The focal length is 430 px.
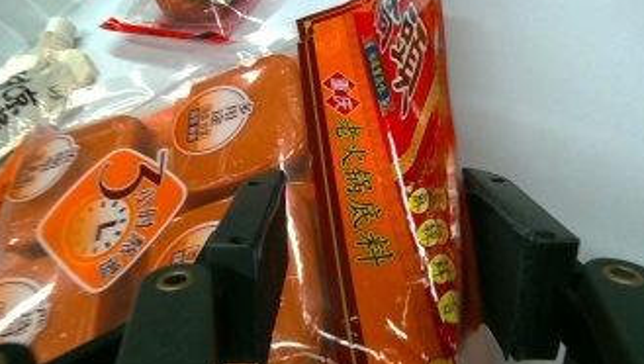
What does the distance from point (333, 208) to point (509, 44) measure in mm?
103

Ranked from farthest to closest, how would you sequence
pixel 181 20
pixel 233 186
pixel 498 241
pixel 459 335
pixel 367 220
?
pixel 181 20 > pixel 233 186 > pixel 367 220 > pixel 459 335 > pixel 498 241

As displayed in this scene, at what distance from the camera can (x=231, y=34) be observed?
9.02 inches

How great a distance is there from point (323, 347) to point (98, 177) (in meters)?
0.119

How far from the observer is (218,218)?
147mm

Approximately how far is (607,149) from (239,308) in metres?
0.126

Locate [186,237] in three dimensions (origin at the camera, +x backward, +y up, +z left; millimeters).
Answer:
(-146, -19, 46)

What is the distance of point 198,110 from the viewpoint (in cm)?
18.2

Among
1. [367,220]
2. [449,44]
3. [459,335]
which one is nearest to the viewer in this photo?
[459,335]

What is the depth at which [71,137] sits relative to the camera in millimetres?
193

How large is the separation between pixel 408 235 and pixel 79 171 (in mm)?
139

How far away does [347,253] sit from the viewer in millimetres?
126

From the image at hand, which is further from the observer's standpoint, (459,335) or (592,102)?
(592,102)

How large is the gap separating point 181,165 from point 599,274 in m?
0.145

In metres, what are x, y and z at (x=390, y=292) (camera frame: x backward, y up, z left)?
(-0.116, -0.030, -0.019)

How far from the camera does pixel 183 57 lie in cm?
24.4

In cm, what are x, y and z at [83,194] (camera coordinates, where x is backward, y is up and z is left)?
(-17.2, -0.5, 9.5)

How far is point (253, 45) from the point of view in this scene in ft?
0.714

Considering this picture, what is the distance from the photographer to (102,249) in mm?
157

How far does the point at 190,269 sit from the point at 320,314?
2.28 inches

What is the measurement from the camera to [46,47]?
290 millimetres

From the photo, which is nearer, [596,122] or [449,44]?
[596,122]
